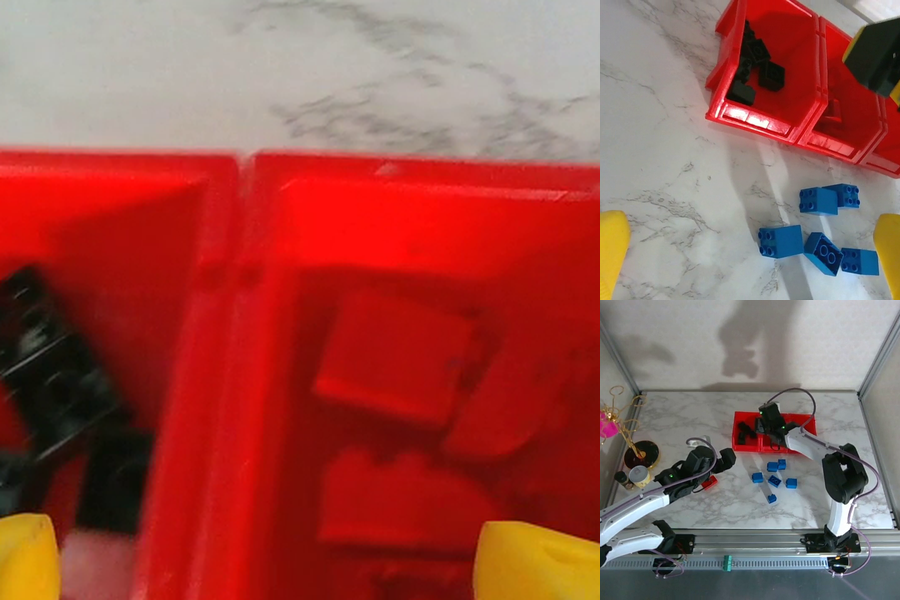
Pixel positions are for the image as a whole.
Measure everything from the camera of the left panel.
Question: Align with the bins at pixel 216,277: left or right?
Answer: left

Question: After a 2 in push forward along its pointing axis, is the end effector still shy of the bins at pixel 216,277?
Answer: yes

